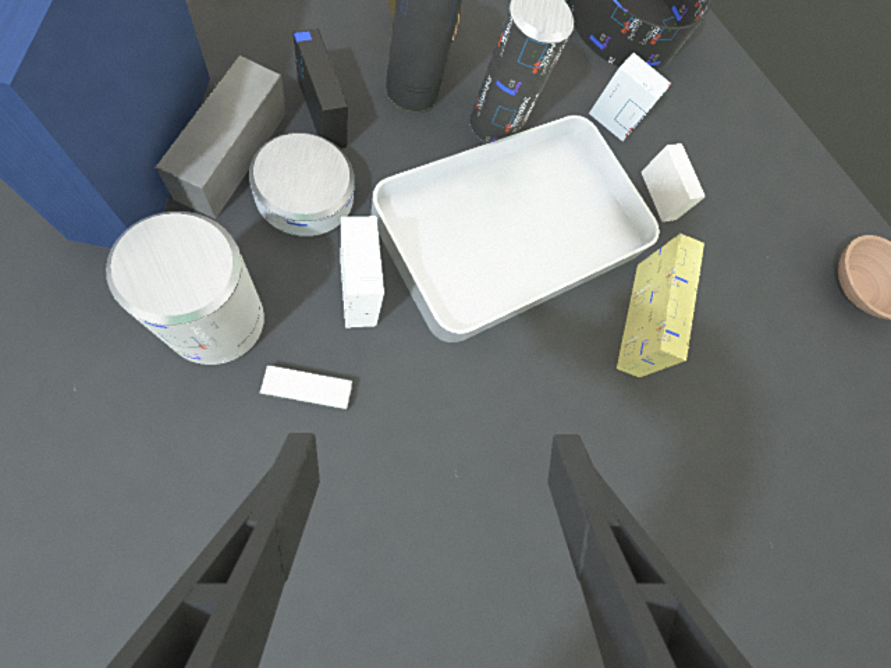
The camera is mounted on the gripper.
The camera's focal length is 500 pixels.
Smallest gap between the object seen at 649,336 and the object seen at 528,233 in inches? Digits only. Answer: 0.3
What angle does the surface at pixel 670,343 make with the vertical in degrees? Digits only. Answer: 89
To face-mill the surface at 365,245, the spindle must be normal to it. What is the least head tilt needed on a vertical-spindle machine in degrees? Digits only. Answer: 0
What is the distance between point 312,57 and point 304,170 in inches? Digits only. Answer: 3.9
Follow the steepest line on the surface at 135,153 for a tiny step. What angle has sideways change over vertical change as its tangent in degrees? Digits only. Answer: 0
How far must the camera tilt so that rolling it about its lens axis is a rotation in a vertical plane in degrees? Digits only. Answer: 69
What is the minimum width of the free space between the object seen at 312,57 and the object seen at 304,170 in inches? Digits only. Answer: 0.3
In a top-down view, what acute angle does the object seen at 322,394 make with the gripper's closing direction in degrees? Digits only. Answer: 9
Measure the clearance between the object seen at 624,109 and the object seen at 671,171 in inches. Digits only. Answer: 1.6
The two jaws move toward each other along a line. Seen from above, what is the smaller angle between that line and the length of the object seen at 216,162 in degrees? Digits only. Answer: 68
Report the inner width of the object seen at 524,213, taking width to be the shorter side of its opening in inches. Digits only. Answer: 5.9
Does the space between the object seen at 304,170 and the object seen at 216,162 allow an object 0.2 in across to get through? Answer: yep
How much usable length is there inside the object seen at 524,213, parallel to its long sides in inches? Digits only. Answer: 9.5
